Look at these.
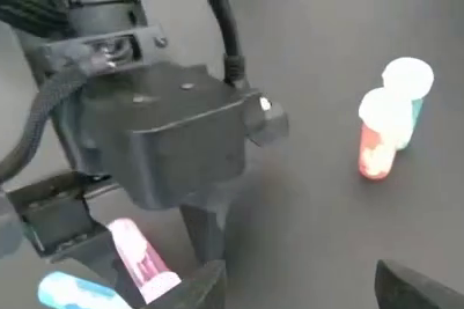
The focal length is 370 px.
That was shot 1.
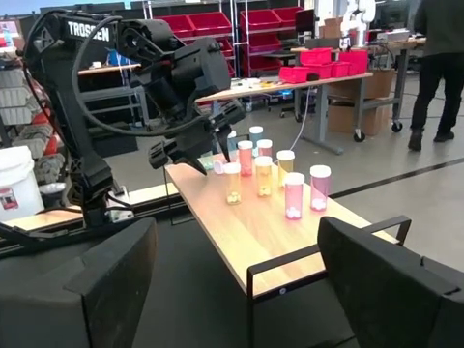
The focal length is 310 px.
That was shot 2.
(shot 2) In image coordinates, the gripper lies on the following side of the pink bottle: left.
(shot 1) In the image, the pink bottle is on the left.
